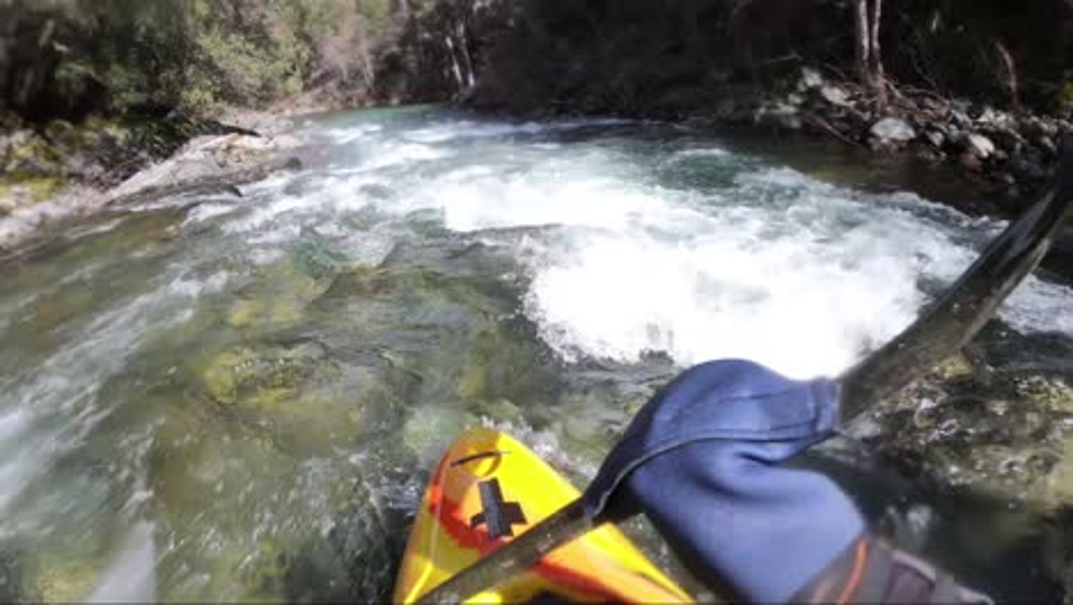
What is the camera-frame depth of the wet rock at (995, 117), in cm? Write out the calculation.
Opposite edges: (980, 114), (1015, 122)
Actual size across the line of sight ~ 35.2 cm
Size in the image = sqrt((1015 - 980)**2 + (122 - 114)**2) = 36 px
Focal length ~ 770 px
Distance = focal length * actual size / size in the image = 770 * 35.2 / 36 = 752.9 cm
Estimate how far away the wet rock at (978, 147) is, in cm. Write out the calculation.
Opposite edges: (965, 146), (995, 146)
Actual size across the line of sight ~ 27.4 cm
Size in the image = 995 - 965 = 30 px
Distance = focal length * actual size / size in the image = 770 * 27.4 / 30 = 703.3 cm
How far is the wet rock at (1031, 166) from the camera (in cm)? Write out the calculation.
Opposite edges: (1007, 165), (1051, 165)
Actual size across the line of sight ~ 37.5 cm
Size in the image = 1051 - 1007 = 44 px
Distance = focal length * actual size / size in the image = 770 * 37.5 / 44 = 656.2 cm
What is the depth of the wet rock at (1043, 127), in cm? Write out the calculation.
Opposite edges: (1018, 123), (1059, 128)
Actual size across the line of sight ~ 37.9 cm
Size in the image = sqrt((1059 - 1018)**2 + (128 - 123)**2) = 41 px
Distance = focal length * actual size / size in the image = 770 * 37.9 / 41 = 711.8 cm
